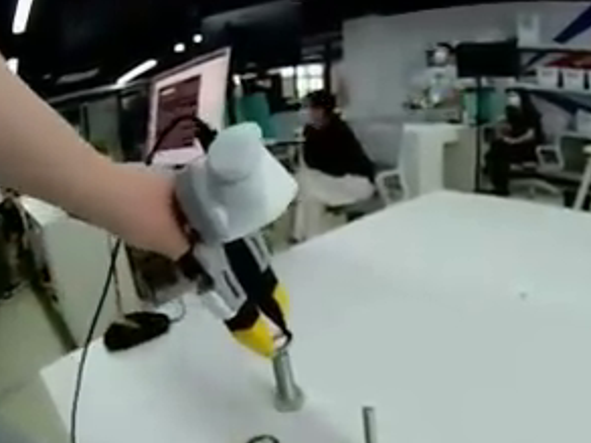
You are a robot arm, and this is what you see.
Q1. Say whether point <409, 162> is located less than 8ft from the camera that shot this. Answer yes or no.
A1. No.

Q2. which is deeper point <280, 403> or point <395, 146>
A2. point <395, 146>

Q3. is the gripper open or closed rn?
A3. Nearly closed, tips together

Q4. which of point <144, 359> and point <579, 83> does the camera see from farther away
A4. point <579, 83>

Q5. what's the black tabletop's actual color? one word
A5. White

Q6. Estimate depth: the thick stud located at <286, 379>. (in feet)
A6. 1.3

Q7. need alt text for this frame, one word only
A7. Workbench

